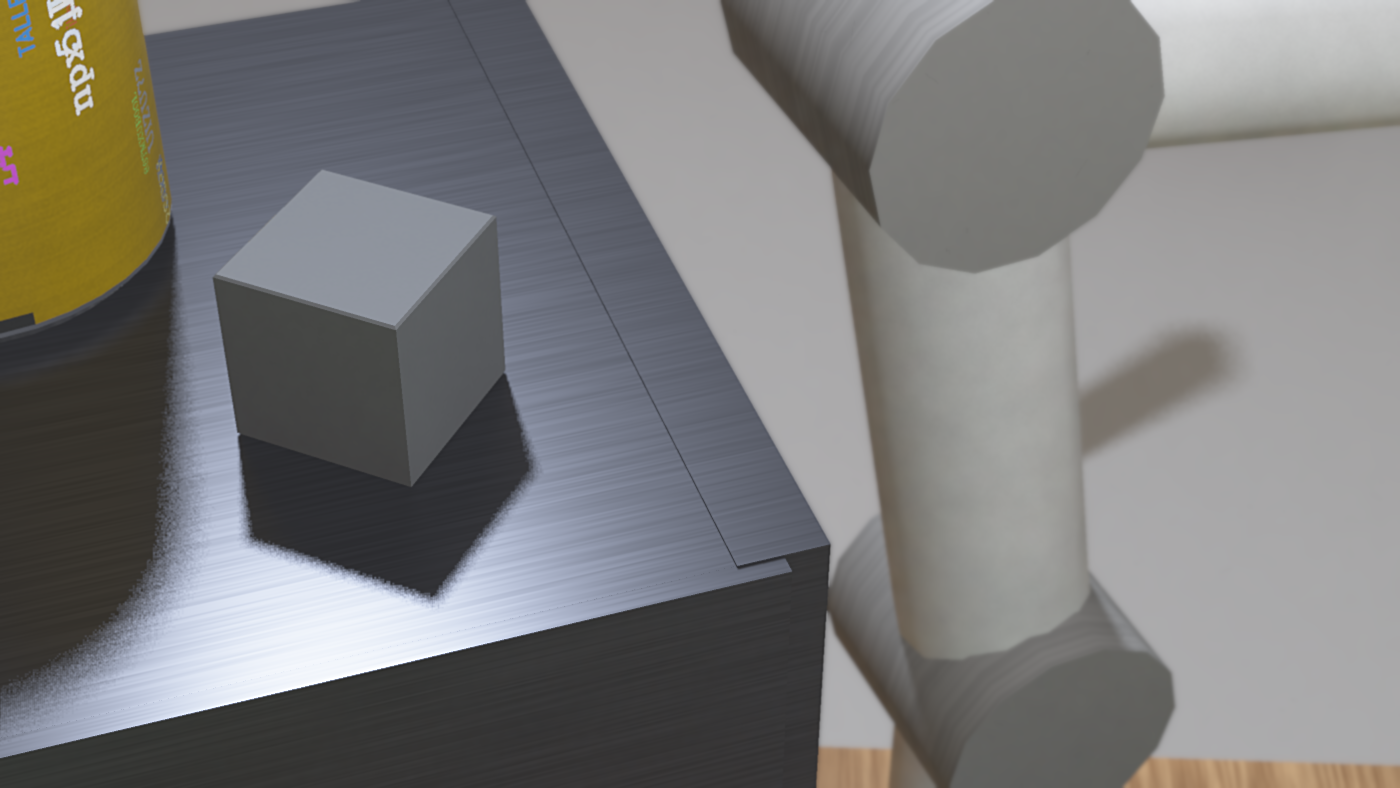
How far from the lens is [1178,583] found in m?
1.987

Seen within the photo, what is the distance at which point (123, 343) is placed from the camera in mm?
413

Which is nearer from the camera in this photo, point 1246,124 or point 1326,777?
point 1246,124

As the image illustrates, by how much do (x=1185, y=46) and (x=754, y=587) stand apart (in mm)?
296

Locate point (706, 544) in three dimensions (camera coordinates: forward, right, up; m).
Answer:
(0.373, 0.001, -0.024)

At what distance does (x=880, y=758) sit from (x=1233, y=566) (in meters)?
1.103

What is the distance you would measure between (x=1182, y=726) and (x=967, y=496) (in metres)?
1.226

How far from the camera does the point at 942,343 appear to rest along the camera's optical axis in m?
0.654

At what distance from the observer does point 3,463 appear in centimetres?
38.7

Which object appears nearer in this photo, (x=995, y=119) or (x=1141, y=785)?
(x=995, y=119)

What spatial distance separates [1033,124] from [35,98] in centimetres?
28.5

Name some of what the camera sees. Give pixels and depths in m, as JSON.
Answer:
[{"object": "cube", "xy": [363, 325], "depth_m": 0.364}]

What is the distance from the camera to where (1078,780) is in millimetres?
780

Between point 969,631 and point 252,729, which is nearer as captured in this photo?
point 252,729

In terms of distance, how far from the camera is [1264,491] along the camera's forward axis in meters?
2.080

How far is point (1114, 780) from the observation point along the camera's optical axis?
789 millimetres

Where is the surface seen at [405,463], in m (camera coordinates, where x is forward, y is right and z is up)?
(0.380, -0.049, -0.012)

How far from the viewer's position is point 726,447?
1.283 ft
